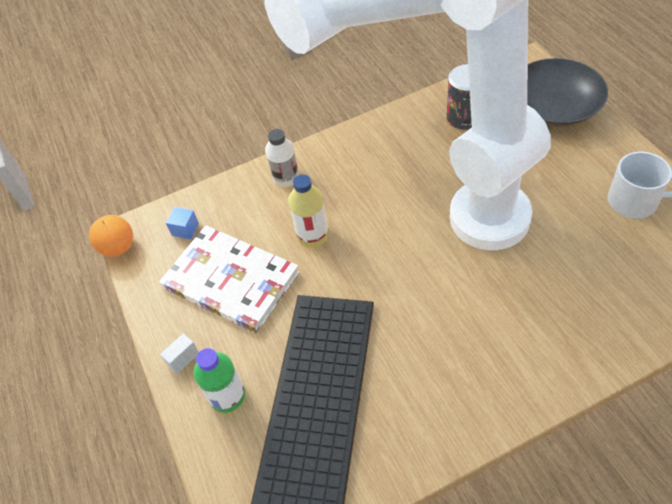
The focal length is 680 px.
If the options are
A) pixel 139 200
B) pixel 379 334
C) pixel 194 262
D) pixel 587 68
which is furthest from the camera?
pixel 139 200

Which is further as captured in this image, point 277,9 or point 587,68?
point 587,68

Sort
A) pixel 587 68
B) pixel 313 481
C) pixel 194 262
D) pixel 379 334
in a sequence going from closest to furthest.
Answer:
1. pixel 313 481
2. pixel 379 334
3. pixel 194 262
4. pixel 587 68

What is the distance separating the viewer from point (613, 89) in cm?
255.1

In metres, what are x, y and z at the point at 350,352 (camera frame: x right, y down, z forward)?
(0.023, 0.159, 1.069)

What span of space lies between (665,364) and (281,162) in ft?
2.383

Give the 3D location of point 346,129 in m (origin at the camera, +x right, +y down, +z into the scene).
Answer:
(0.022, -0.251, 1.385)

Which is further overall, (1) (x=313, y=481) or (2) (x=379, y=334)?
(2) (x=379, y=334)

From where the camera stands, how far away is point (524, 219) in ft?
3.825

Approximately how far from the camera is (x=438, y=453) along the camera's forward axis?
979mm

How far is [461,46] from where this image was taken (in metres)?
2.780

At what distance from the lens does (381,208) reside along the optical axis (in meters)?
1.255

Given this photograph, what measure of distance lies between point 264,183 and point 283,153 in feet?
0.331

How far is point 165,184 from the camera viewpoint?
2484 millimetres

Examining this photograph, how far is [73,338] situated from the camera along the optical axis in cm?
213.1

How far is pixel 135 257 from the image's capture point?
1.243m

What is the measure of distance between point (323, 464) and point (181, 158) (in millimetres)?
1810

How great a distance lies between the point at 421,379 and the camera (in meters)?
1.049

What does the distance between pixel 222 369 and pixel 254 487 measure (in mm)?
178

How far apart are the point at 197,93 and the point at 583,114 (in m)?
1.818

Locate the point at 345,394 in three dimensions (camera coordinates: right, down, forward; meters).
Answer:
(0.015, 0.217, 1.028)

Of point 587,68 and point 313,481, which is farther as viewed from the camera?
point 587,68

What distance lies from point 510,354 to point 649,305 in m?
0.244
